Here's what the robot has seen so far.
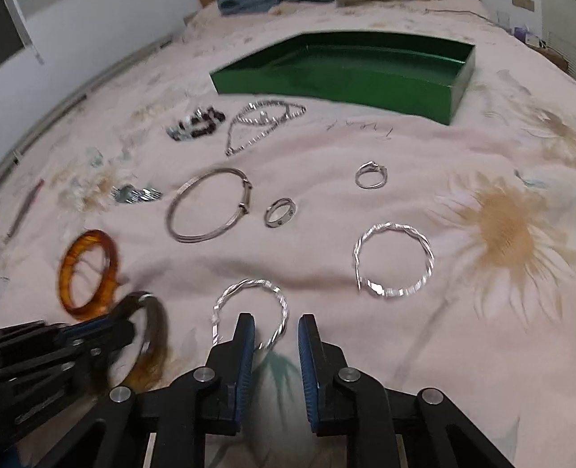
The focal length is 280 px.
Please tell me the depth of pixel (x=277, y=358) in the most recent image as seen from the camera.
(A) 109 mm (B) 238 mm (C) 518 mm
A
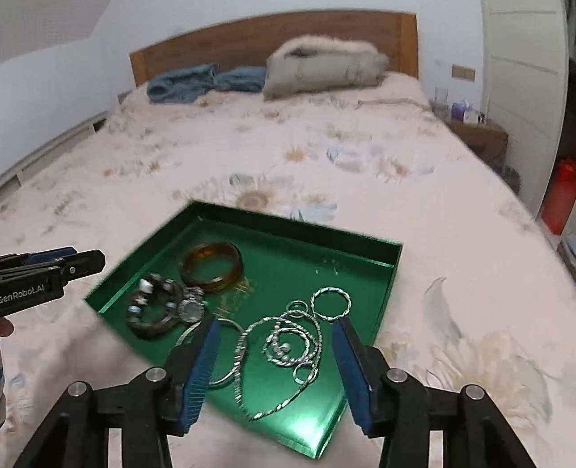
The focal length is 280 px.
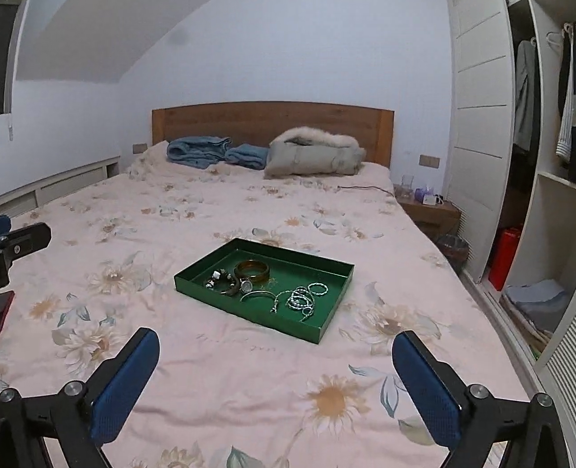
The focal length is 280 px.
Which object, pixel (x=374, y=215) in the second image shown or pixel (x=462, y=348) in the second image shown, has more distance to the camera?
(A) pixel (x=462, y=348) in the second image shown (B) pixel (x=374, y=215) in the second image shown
B
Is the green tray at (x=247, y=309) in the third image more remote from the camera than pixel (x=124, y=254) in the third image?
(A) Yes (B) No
B
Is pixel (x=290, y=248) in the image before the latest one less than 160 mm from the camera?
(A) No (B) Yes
A
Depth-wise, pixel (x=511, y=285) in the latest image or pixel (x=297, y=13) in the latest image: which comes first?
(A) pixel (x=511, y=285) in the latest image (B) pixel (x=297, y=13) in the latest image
A
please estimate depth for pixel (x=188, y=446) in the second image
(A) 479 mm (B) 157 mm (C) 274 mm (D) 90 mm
B
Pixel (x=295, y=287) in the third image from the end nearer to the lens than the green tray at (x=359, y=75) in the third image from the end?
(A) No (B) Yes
B
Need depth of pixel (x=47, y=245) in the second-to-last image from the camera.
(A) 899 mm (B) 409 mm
B
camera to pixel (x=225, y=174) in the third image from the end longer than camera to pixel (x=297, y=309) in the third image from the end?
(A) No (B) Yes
B
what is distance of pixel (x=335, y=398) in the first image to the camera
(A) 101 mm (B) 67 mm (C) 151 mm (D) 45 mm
B
